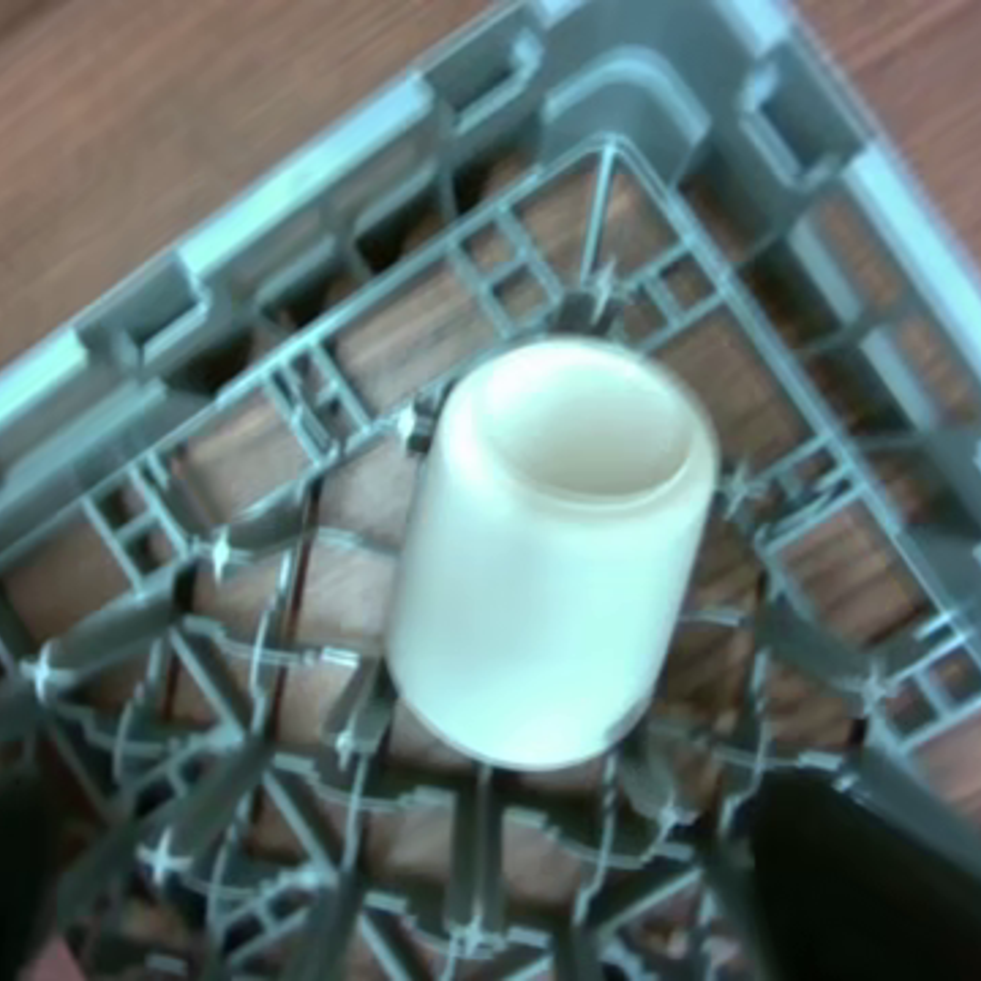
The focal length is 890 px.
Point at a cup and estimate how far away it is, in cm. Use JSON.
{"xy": [549, 559], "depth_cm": 17.4}
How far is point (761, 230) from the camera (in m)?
0.239
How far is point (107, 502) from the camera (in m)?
0.289
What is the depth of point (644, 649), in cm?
18.8
